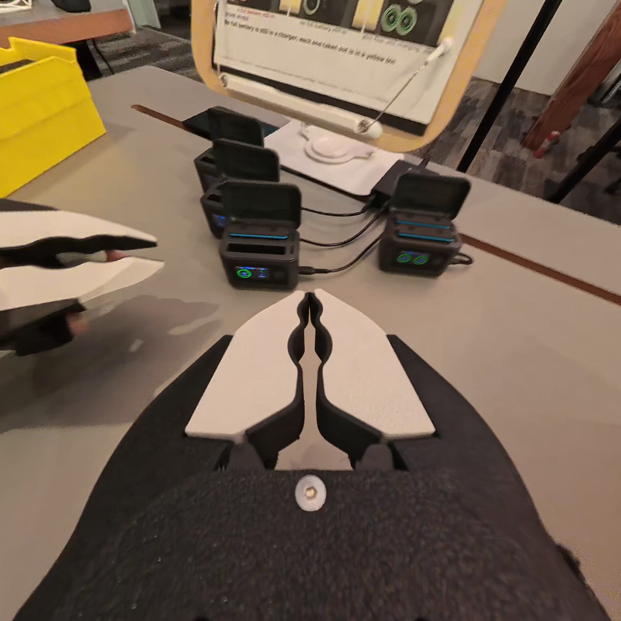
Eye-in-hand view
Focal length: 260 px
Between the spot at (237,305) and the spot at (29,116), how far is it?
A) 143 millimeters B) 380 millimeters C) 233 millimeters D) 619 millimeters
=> B) 380 millimeters
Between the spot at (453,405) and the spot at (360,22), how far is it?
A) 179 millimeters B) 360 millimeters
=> B) 360 millimeters
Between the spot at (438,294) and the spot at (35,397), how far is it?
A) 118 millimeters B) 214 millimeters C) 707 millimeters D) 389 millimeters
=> D) 389 millimeters
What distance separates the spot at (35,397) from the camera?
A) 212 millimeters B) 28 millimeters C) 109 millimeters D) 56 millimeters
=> A) 212 millimeters
